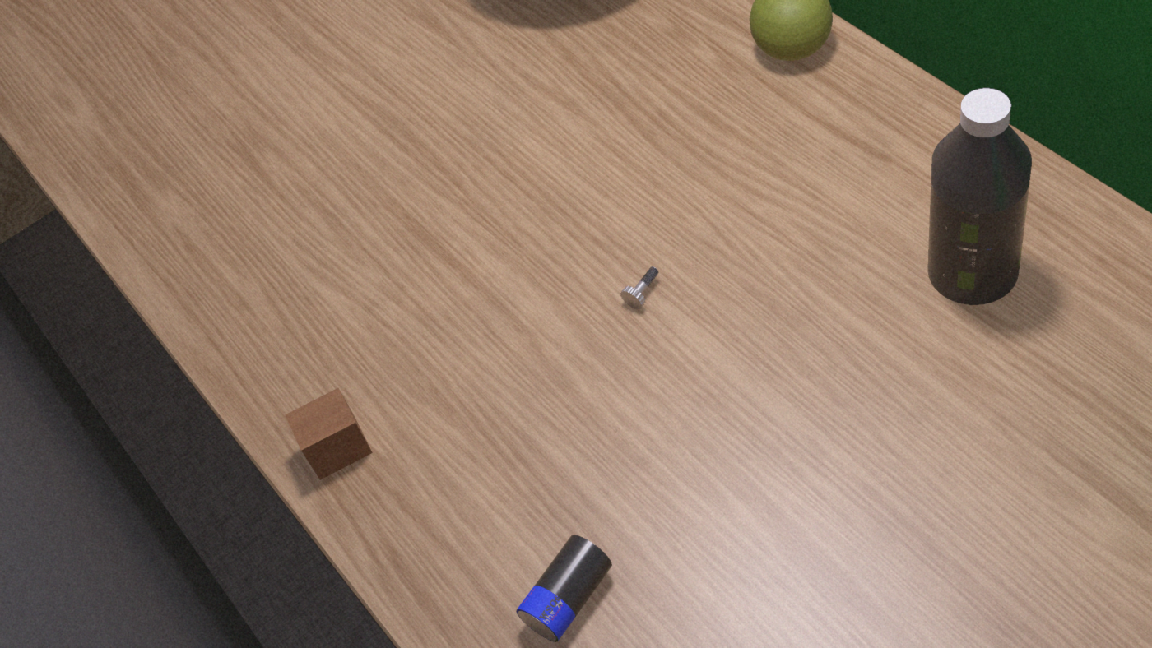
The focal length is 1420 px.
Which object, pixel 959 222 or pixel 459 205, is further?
pixel 459 205

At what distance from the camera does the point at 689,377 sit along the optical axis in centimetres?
100.7

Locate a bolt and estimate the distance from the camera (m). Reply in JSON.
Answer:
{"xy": [638, 291], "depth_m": 1.038}

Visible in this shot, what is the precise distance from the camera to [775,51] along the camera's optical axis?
1.147 metres

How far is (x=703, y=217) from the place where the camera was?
3.582 feet

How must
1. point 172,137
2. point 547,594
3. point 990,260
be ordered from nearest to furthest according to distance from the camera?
point 547,594 → point 990,260 → point 172,137

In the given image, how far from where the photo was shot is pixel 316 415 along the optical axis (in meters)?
0.993

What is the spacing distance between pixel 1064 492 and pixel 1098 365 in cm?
10.2

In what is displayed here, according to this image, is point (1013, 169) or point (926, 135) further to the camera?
point (926, 135)

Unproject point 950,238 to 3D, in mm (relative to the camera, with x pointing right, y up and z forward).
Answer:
(253, 57, 955)

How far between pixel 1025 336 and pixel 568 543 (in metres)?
0.348

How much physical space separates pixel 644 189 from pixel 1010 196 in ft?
1.007

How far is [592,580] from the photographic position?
2.957ft

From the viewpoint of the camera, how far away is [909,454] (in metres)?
0.940

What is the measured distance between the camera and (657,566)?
925 millimetres

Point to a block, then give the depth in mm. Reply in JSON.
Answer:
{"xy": [328, 433], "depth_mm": 982}

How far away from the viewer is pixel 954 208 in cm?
92.9

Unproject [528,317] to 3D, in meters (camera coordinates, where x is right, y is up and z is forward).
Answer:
(-0.036, 0.005, 1.065)

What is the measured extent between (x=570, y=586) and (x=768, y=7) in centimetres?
50.8
